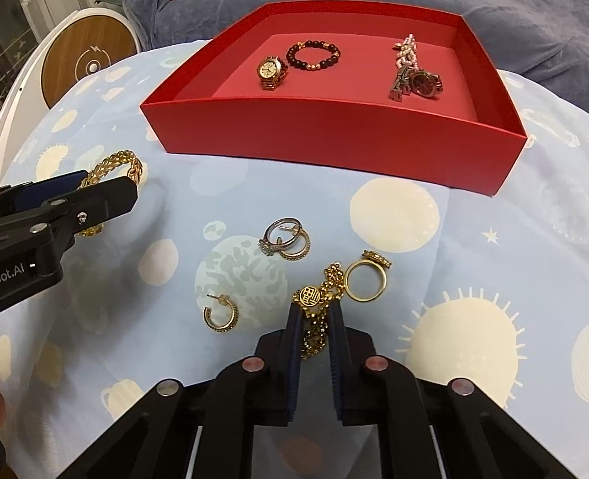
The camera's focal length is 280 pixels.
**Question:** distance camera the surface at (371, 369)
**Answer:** 0.074 meters.

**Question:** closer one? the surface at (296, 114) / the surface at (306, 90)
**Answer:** The surface at (296, 114).

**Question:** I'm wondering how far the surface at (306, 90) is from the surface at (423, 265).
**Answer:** 0.174 meters.

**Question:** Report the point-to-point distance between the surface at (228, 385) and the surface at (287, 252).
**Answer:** 0.084 meters.

